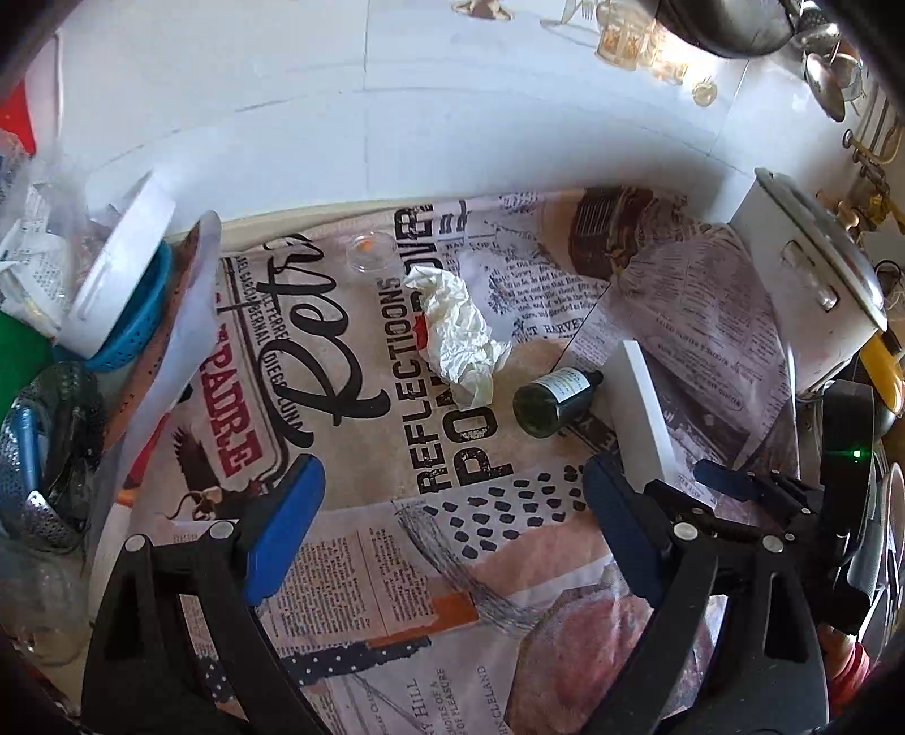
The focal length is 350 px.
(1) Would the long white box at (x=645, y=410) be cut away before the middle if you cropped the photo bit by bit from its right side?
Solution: Yes.
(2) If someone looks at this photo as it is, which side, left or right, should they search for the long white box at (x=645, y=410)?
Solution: Right.
